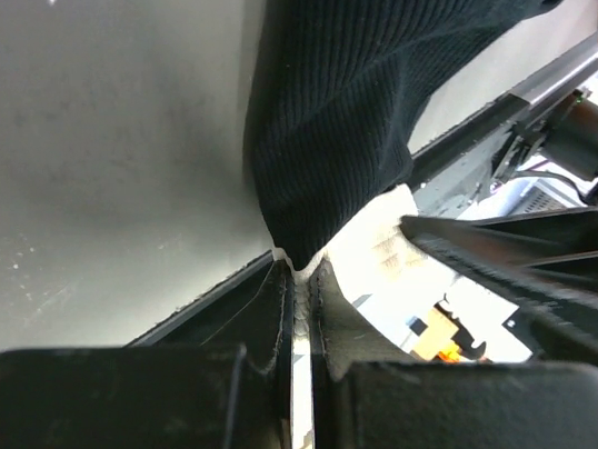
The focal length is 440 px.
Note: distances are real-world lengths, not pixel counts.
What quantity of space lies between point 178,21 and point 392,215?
0.106 metres

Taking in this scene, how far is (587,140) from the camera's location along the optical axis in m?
0.375

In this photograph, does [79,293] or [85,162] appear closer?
[85,162]

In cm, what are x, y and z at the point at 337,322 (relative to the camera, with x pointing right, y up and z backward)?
(0.8, -2.0, -9.0)

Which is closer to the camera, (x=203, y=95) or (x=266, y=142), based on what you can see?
(x=203, y=95)

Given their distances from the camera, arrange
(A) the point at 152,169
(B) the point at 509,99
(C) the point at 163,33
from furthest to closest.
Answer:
(B) the point at 509,99, (A) the point at 152,169, (C) the point at 163,33

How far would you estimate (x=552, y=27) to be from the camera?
25.3 cm

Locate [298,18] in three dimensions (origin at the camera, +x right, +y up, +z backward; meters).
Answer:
(0.000, 0.046, -0.096)

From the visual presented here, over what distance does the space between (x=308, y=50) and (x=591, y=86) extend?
46.5cm

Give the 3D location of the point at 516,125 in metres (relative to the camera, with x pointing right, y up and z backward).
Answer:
(0.174, 0.080, -0.343)

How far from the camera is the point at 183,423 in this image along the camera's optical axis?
31 mm

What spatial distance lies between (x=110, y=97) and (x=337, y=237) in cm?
8.9

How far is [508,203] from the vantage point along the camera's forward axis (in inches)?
27.70

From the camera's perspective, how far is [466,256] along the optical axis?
0.426ft

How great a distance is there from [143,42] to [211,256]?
80mm

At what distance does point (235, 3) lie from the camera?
0.276 ft

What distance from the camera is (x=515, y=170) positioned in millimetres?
408

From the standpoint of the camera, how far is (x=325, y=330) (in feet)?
0.281

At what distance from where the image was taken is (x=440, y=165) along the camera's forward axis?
27.8cm

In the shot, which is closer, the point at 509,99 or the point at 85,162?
the point at 85,162

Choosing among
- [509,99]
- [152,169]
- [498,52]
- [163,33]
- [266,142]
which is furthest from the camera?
[509,99]

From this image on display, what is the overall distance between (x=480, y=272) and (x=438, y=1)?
75 mm

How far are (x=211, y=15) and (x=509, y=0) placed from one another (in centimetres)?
7.8
